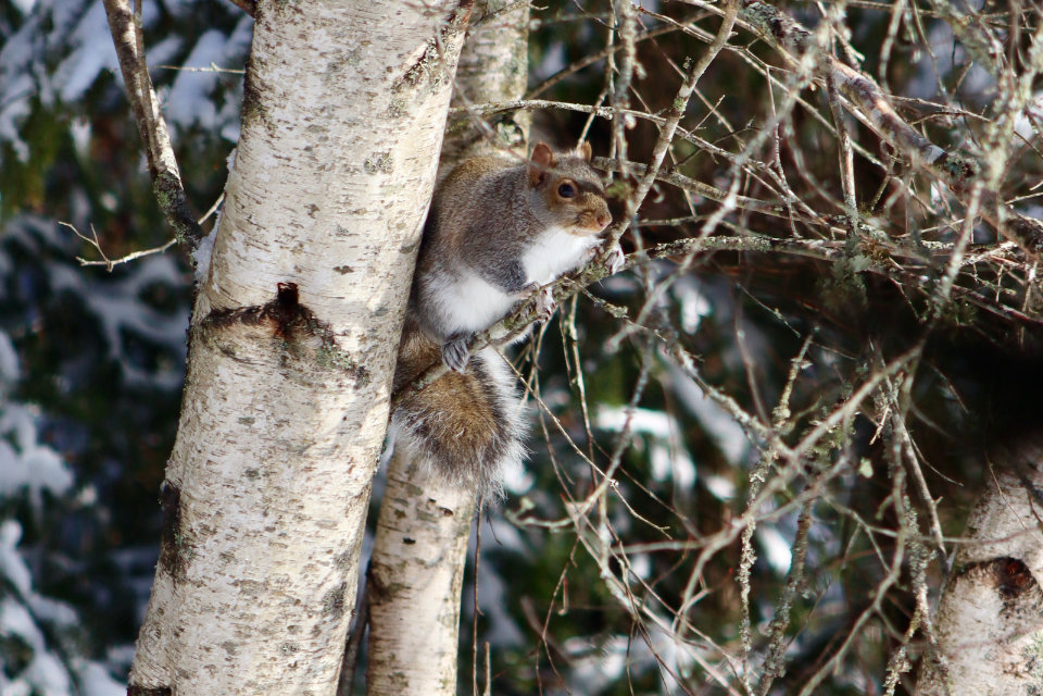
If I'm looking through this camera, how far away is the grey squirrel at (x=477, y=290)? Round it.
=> 149 cm
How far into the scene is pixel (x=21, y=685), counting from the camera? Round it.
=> 164 cm
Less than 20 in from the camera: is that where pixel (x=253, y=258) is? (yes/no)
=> No
